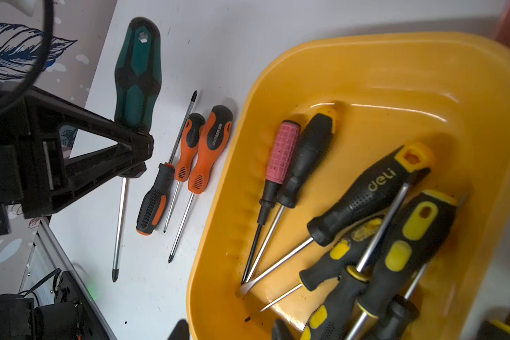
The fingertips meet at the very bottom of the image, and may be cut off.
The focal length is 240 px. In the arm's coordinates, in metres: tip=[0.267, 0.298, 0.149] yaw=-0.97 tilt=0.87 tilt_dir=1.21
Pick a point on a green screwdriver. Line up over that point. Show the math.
Green screwdriver: pixel (137, 72)
Where the gripper would land: (310, 291)
Gap right in the picture: about -0.073 m
Gap up in the picture: about 0.142 m
Picture right, in the arm's axes = (cos(yaw), sin(yaw)) = (cos(-0.97), sin(-0.97)) = (0.565, -0.825)
Picture up, in the arm's axes = (-sin(yaw), cos(yaw)) = (0.825, 0.565)
Move = gap right * picture right + gap up * picture up = -0.073 * (0.565, -0.825) + 0.142 * (0.825, 0.565) = (0.076, 0.140) m
Goal = tip + move = (0.267, 0.298) + (0.076, 0.140) = (0.343, 0.438) m
Distance to move = sqrt(0.076^2 + 0.140^2) = 0.159 m
Lined up before the move (within 0.02 m)? 0.159 >= 0.02, so no
